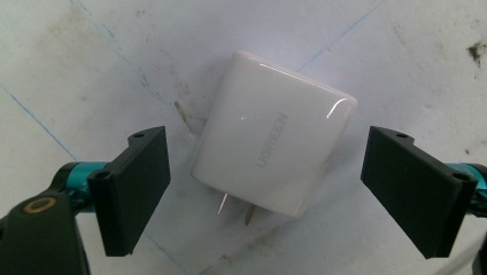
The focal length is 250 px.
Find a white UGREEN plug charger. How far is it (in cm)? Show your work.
Pixel: (272, 150)
Edges: (243, 199), (296, 74)
Apparent size = sqrt((296 - 243)^2 + (199 - 74)^2) = 136 px
Physical size: about 4.7 cm
Depth = focal length * physical size / apparent size = 250 * 4.7 / 136 = 8.6 cm
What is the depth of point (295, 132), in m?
0.09
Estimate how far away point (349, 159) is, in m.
0.11
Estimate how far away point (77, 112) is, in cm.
11.5
